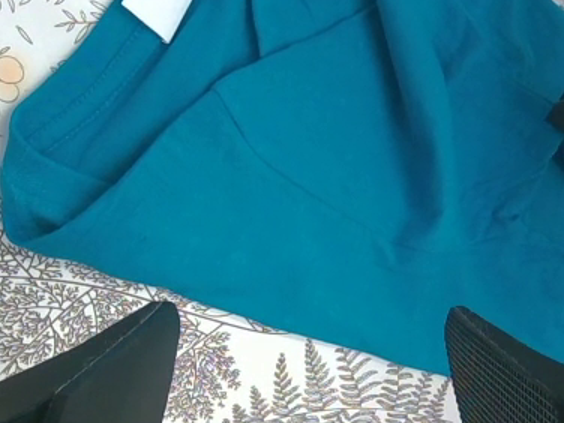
<question>Hey, if I nudge the gripper 7 inches forward, are the fingertips going to end up past the teal cloth at (x=339, y=167)?</question>
<answer>Yes</answer>
<question>In this photo, is the gripper on the left or the right side of the teal cloth at (x=339, y=167)?</question>
<answer>Left</answer>
